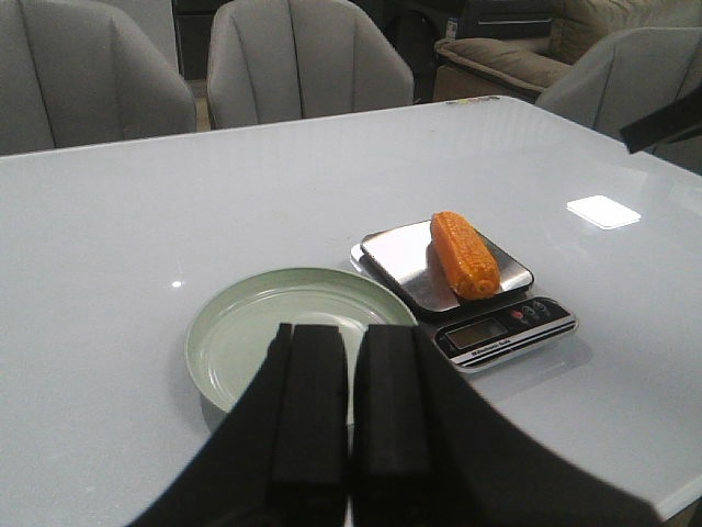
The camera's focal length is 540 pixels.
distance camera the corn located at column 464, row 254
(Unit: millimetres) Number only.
492
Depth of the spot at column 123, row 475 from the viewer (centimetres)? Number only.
37.0
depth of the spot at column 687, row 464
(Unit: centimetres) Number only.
40.2
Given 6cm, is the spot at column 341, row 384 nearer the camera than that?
nope
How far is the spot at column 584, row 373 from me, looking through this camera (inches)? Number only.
18.8
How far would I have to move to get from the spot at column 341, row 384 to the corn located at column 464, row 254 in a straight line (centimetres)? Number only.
41.3
